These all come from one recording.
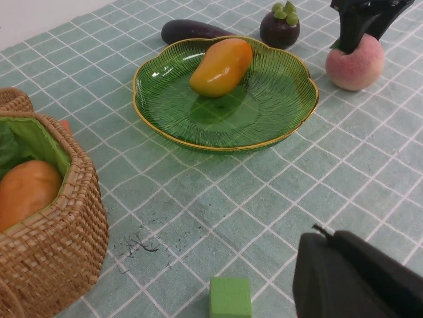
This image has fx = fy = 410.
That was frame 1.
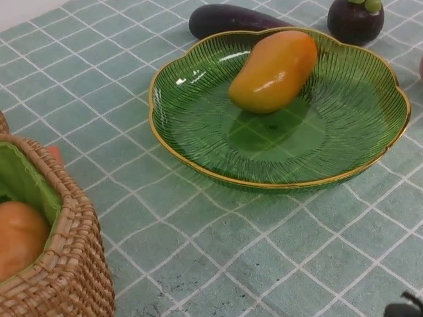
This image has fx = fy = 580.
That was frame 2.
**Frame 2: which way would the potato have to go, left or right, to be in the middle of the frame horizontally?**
right

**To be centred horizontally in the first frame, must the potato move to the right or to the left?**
right

